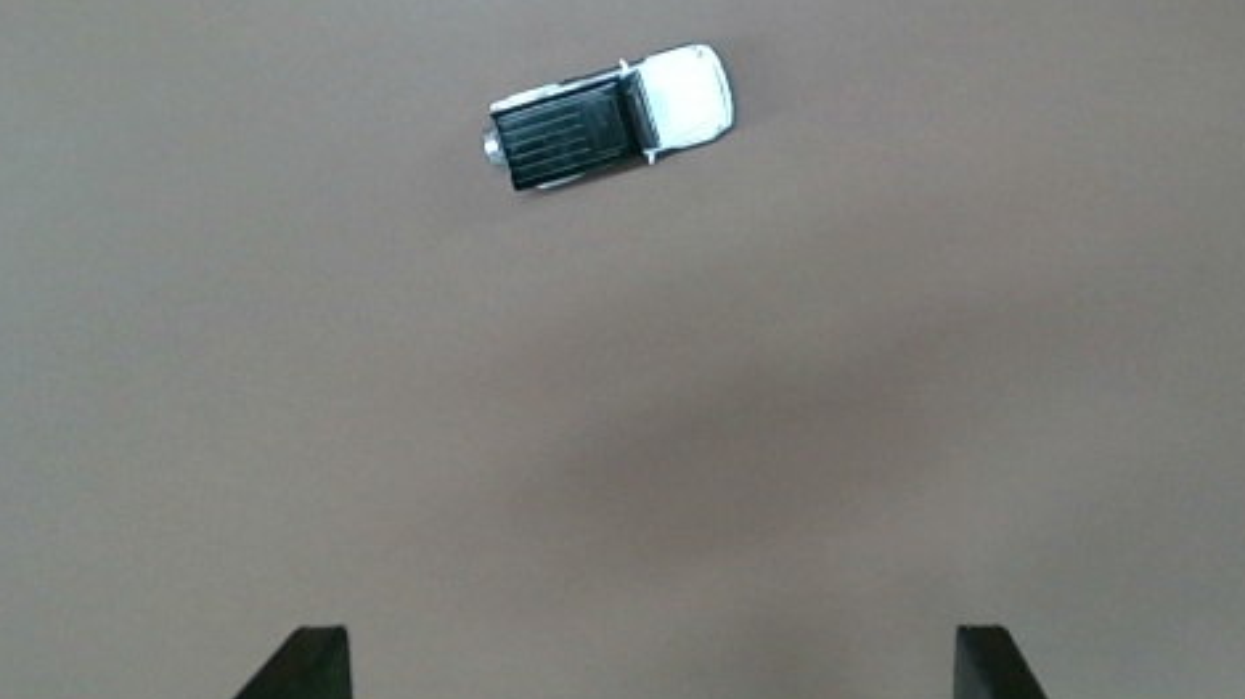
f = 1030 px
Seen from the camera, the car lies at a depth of 0.542 m.
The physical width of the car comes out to 0.052 m.
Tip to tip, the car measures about 0.135 m.
